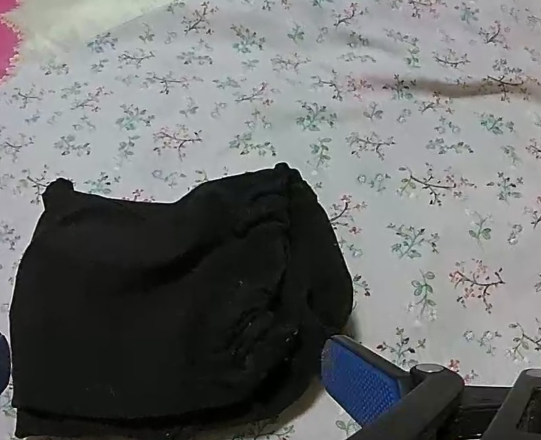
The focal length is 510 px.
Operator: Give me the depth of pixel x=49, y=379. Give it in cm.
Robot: Roughly 34.0 cm from the viewpoint.
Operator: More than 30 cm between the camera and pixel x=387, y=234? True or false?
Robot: true
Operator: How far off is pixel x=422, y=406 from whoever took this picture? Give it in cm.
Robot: 8.1 cm or so.
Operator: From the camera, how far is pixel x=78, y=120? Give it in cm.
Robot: 58.1 cm.
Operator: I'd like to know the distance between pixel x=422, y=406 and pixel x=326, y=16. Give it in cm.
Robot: It's about 65.1 cm.
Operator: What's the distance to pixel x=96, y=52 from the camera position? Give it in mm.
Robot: The camera is 670 mm from pixel x=96, y=52.
